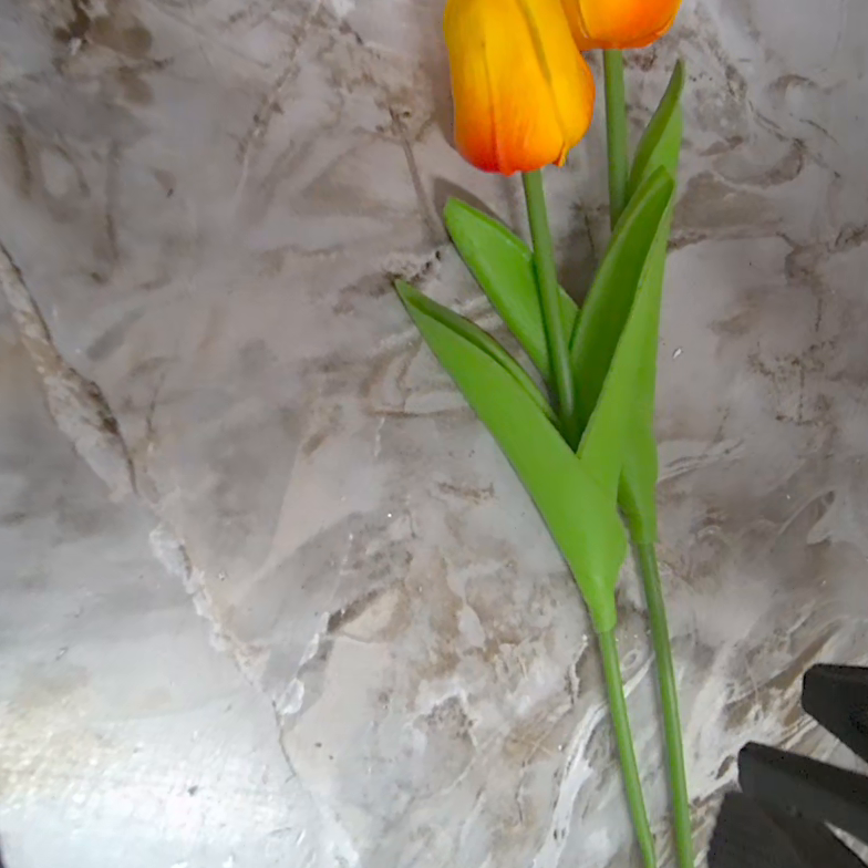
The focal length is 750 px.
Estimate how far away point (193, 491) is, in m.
0.166
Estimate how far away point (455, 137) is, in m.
0.188
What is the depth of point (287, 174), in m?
0.169
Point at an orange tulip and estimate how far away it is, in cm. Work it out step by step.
Position in the image: (520, 78)
Edge pixels: (452, 66), (579, 52)
Size in the image = sqrt((579 - 452)^2 + (66 - 52)^2) = 128 px
Real size: about 2.9 cm
Depth = focal length * real size / size in the image = 750 * 2.9 / 128 = 17.0 cm
